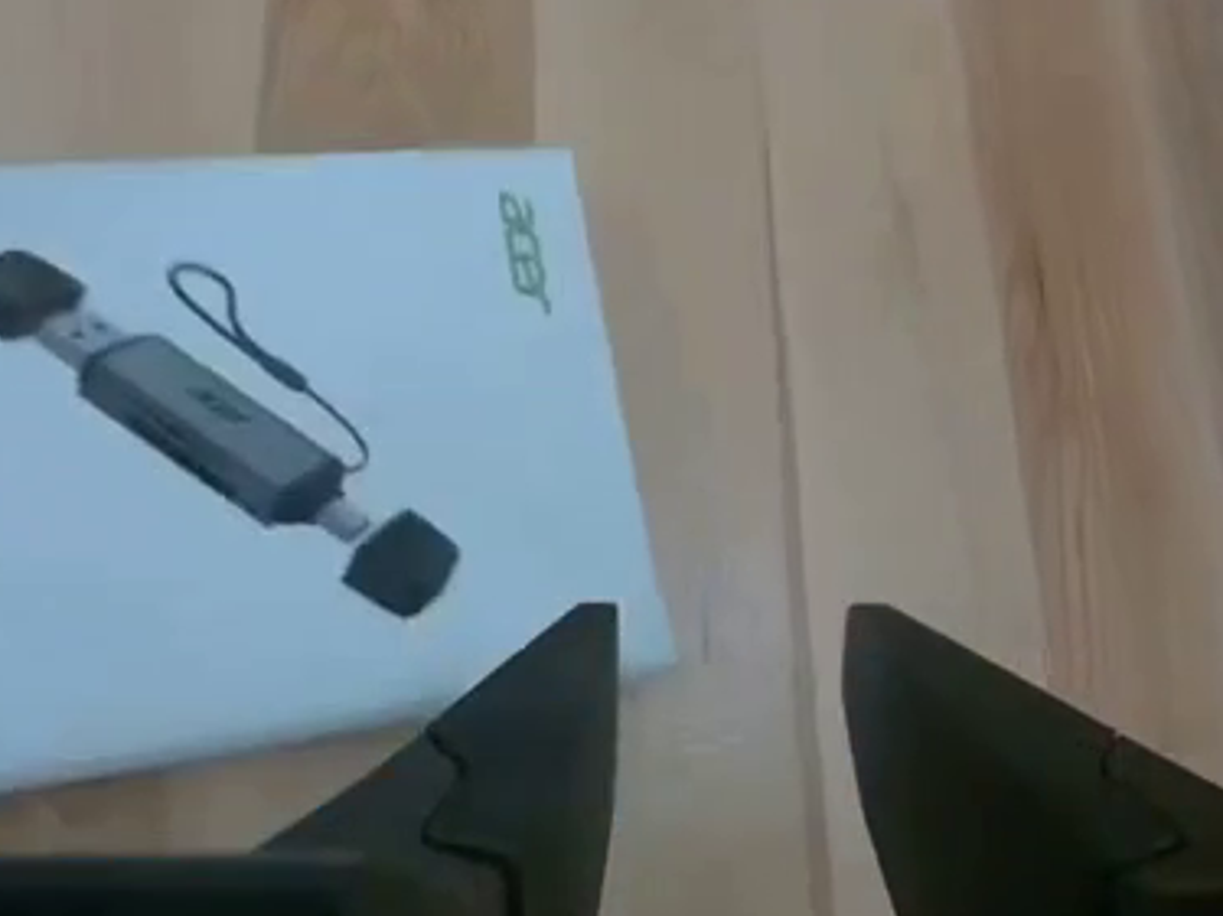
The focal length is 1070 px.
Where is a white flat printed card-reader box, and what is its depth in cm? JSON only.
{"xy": [145, 487], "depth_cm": 14.1}
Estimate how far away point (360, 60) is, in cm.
18.1
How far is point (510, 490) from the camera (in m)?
0.152
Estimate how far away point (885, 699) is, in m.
0.093
